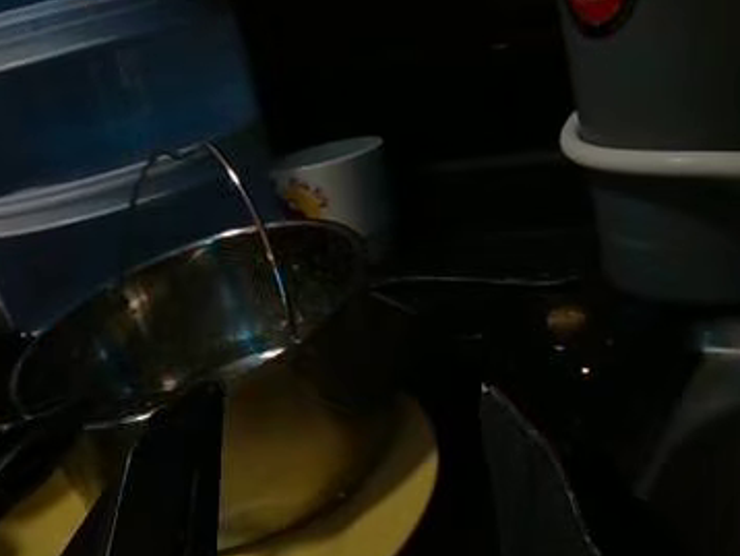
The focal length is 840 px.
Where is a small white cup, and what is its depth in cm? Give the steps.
Pixel: (335, 182)
Edge pixels: (295, 210), (389, 194)
Size in the image = sqrt((389 - 295)**2 + (210 - 194)**2) = 95 px
Physical size ~ 6.6 cm
Distance = focal length * physical size / size in the image = 840 * 6.6 / 95 = 58.4 cm
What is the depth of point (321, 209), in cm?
57.1
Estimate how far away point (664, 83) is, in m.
0.364
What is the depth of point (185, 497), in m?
0.083
